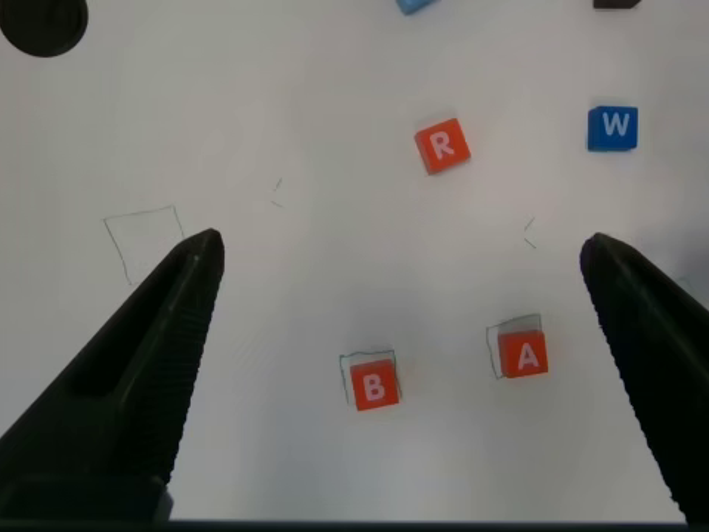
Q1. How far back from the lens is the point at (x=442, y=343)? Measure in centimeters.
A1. Estimated at 34.8 centimeters.

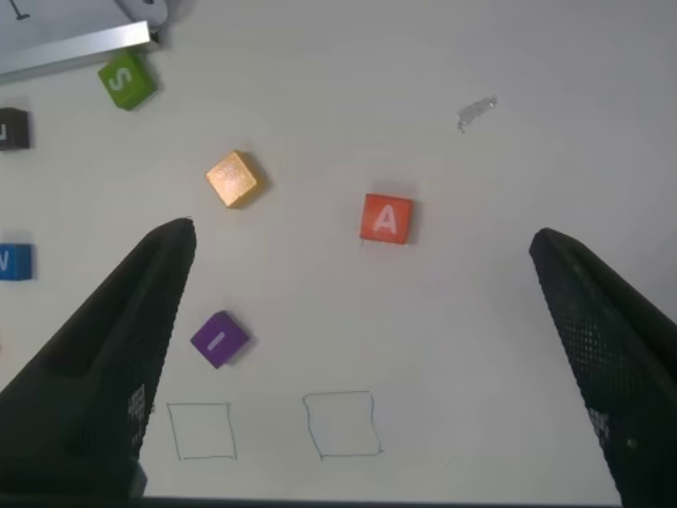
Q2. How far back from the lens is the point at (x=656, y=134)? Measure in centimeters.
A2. Estimated at 28.6 centimeters.

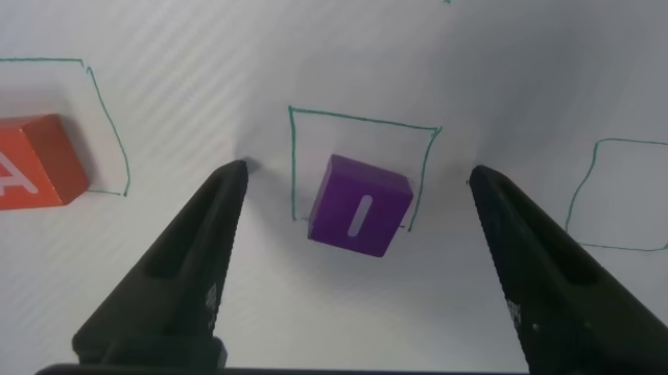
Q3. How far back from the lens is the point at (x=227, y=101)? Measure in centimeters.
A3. Estimated at 11.5 centimeters.

